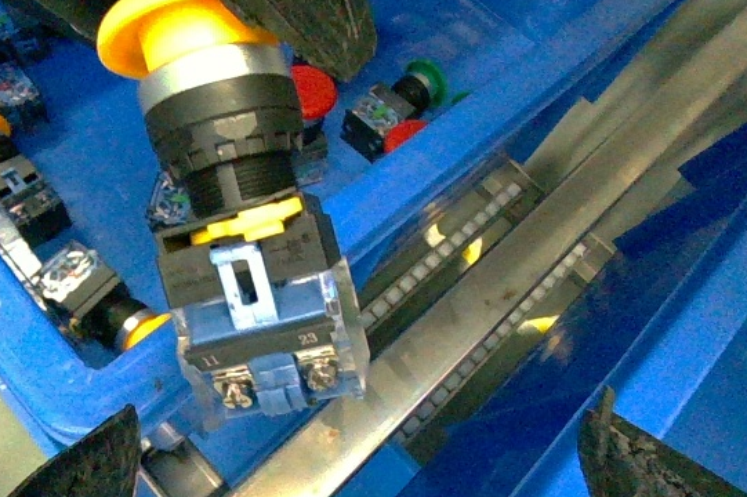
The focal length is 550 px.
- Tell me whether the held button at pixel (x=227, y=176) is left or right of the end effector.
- left
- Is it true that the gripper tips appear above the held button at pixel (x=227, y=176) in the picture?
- no
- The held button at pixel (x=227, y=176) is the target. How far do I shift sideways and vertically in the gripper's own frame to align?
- 2.3 centimetres to the left, then 3.9 centimetres up
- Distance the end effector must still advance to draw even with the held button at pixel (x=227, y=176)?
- 2.8 centimetres
